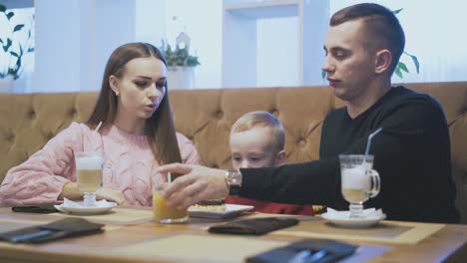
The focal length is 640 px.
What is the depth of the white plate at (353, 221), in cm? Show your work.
Endpoints: (321, 217), (386, 215)
Actual size ~ 15.8 cm
Size in pixels = sqrt((386 - 321)**2 + (217 - 215)**2) = 65 px
Depth = focal length * actual size / size in pixels = 640 * 15.8 / 65 = 155.6 cm
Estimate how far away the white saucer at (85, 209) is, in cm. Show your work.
Endpoints: (55, 208), (116, 206)
Actual size ~ 17.9 cm
Size in pixels = sqrt((116 - 55)**2 + (208 - 206)**2) = 61 px
Depth = focal length * actual size / size in pixels = 640 * 17.9 / 61 = 187.8 cm
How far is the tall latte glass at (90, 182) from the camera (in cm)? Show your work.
Endpoints: (89, 152), (89, 206)
Actual size ~ 16.6 cm
Size in pixels = 206 - 152 = 54 px
Depth = focal length * actual size / size in pixels = 640 * 16.6 / 54 = 196.7 cm
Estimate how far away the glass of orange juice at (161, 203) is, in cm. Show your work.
Endpoints: (167, 173), (187, 220)
Actual size ~ 13.6 cm
Size in pixels = sqrt((187 - 167)**2 + (220 - 173)**2) = 51 px
Depth = focal length * actual size / size in pixels = 640 * 13.6 / 51 = 170.7 cm
